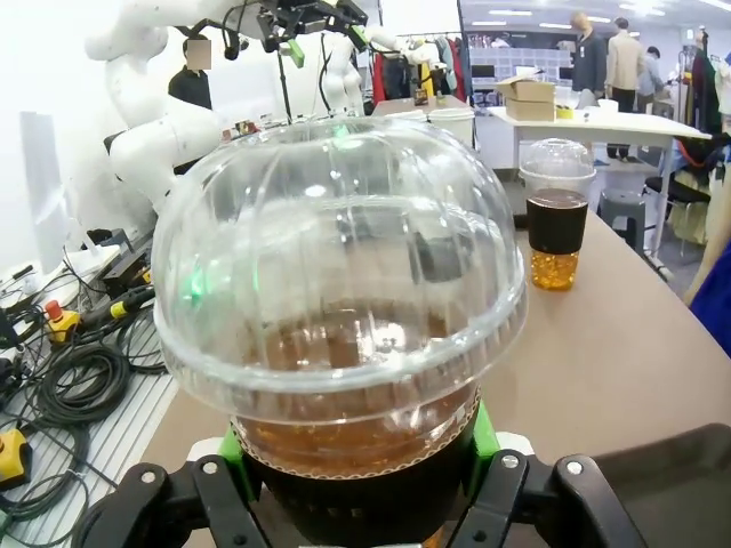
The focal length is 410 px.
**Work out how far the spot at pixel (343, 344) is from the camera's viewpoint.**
0.079 metres

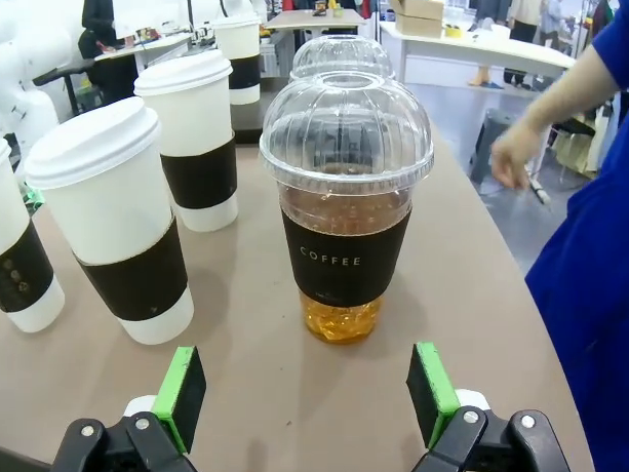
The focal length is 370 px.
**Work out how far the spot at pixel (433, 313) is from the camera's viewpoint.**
0.282 metres

